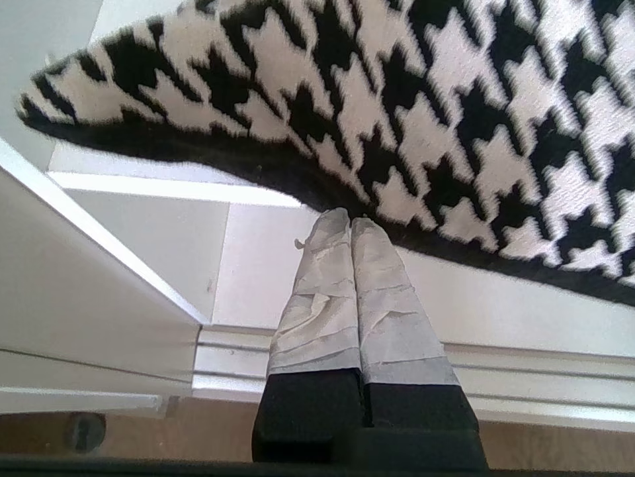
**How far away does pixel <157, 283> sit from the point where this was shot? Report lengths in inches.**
15.7 in.

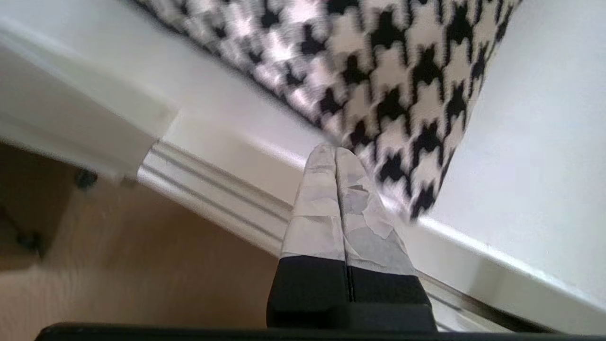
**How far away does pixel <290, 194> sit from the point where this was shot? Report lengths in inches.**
25.2 in.

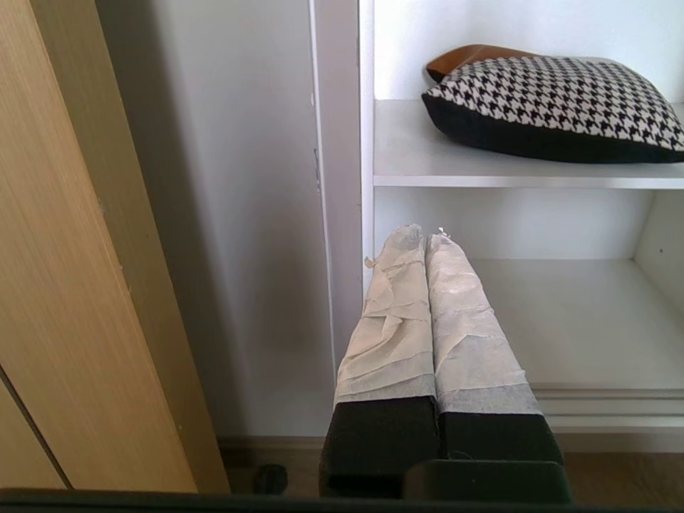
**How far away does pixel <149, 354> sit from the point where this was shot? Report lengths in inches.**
13.4 in.

